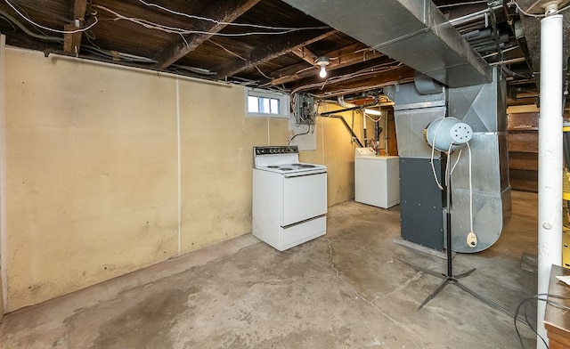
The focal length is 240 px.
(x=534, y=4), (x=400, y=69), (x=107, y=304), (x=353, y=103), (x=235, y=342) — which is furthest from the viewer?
(x=353, y=103)

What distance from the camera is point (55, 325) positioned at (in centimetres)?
174

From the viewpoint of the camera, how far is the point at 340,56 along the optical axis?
2.33 m

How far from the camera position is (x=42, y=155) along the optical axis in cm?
198

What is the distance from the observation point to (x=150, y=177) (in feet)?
8.32

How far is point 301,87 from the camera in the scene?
3.35 metres

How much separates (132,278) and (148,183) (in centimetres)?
93

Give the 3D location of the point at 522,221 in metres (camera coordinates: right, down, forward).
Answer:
(3.69, 0.73, 3.76)

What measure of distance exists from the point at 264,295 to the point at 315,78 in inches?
107

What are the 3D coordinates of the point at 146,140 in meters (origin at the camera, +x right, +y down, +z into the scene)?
(-1.43, -0.35, 2.49)

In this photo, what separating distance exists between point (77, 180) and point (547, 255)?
323cm

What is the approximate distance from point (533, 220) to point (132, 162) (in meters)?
5.62

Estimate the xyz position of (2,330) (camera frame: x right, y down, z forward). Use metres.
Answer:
(-1.97, 1.09, 1.69)

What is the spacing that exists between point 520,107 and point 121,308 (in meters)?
8.10

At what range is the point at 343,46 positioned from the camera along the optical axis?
2.26 meters

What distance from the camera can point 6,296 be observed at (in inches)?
73.5

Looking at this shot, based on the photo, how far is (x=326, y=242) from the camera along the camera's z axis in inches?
121

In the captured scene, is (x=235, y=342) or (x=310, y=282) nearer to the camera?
(x=235, y=342)

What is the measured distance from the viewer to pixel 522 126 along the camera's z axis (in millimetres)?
5543

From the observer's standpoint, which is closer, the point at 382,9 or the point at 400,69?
the point at 382,9

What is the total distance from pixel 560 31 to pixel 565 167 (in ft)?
4.85

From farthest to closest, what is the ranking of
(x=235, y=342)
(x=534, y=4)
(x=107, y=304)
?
(x=107, y=304), (x=235, y=342), (x=534, y=4)

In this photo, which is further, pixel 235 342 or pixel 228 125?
pixel 228 125
